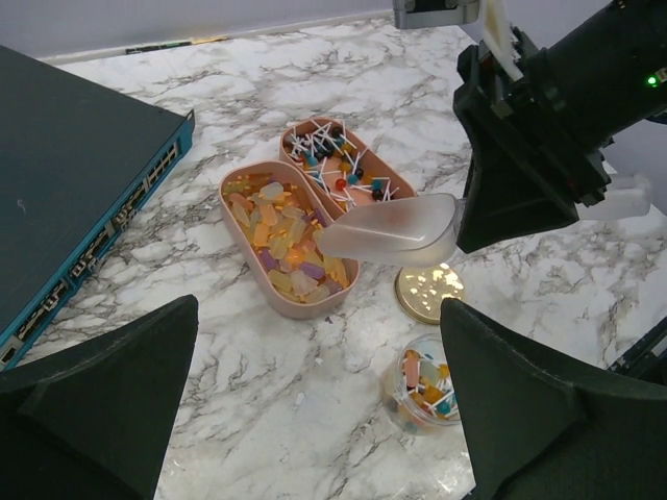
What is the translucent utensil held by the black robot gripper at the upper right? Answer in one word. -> Scoop
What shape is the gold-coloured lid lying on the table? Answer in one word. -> Round
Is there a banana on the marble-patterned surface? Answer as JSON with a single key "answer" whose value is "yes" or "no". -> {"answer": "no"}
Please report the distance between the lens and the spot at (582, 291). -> about 53.7 cm
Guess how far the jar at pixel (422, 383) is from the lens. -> about 38.5 cm
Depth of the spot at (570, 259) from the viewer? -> about 56.2 cm
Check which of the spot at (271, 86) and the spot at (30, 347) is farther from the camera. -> the spot at (271, 86)
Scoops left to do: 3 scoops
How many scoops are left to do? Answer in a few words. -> 3 scoops left
